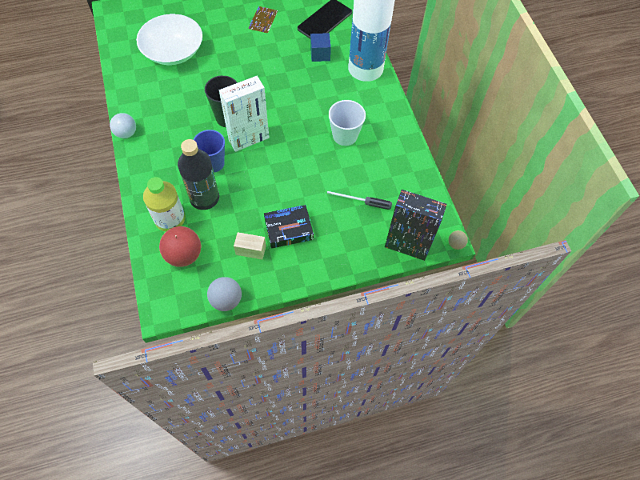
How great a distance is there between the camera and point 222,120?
4.433 ft

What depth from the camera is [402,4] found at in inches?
101.33

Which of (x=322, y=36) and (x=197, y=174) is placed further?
(x=322, y=36)

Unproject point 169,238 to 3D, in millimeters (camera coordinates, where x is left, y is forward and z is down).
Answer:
(298, 1161, -2)

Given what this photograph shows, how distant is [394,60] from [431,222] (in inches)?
59.46

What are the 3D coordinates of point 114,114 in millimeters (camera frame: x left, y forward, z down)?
(484, 1389, -296)

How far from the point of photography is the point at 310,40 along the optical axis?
1.46 metres

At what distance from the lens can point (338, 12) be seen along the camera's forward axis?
1.54 m

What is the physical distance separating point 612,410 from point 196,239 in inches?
55.05

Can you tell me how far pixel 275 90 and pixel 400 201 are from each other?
20.28 inches

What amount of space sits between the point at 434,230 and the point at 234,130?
1.602 ft

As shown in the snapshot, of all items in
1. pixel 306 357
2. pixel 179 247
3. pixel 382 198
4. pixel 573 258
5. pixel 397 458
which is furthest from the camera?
pixel 397 458

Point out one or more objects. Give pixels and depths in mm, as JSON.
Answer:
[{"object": "bowl", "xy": [170, 39], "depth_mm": 1495}, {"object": "block", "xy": [250, 246], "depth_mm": 1194}]

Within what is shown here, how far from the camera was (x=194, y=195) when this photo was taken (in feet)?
4.02

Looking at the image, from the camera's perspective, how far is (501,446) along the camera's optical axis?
1.74m

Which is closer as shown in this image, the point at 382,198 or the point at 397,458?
the point at 382,198

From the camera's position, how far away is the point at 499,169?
1697mm

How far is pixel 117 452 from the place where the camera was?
5.625ft
